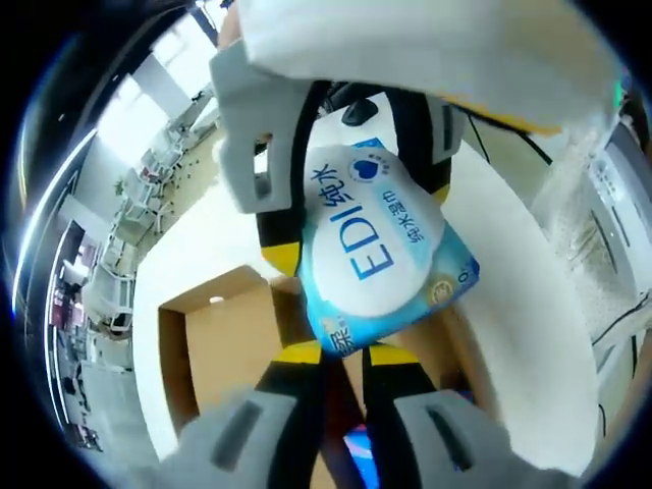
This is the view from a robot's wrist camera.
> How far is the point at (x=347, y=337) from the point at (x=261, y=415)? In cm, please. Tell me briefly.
I get 5cm.
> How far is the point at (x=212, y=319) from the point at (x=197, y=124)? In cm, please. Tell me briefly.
I get 195cm.
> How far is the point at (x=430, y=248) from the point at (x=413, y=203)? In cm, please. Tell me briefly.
I get 2cm.
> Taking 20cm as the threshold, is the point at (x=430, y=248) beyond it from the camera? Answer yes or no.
No.
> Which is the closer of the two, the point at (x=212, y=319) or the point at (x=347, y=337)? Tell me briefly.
The closer one is the point at (x=347, y=337).
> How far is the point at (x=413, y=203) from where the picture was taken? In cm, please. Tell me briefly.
9cm from the camera.
